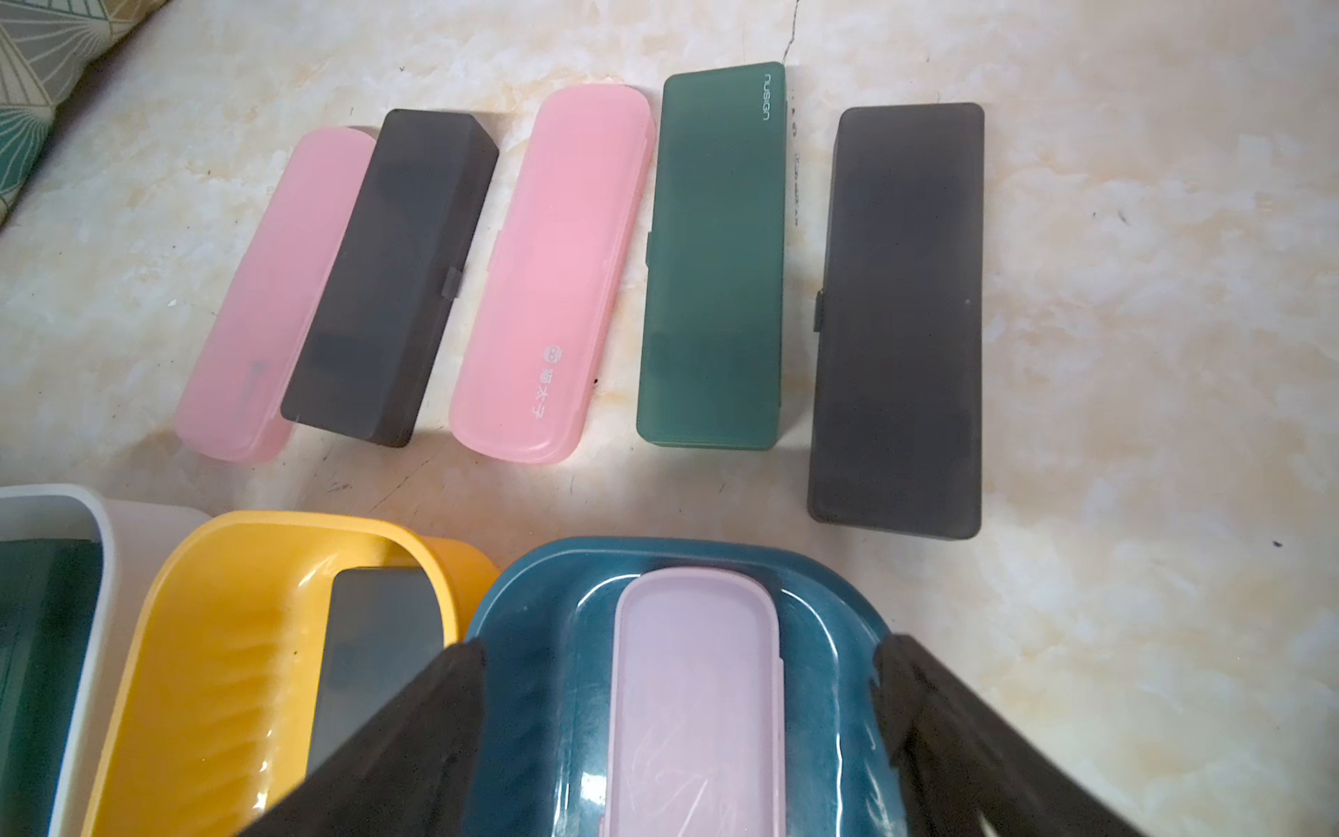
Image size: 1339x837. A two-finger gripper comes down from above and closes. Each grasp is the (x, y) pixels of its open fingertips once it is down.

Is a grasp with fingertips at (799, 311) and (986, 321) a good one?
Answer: Yes

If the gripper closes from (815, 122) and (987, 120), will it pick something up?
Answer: No

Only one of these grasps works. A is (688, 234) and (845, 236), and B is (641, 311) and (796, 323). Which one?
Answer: B

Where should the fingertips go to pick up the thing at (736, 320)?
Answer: [[641, 264], [799, 257]]

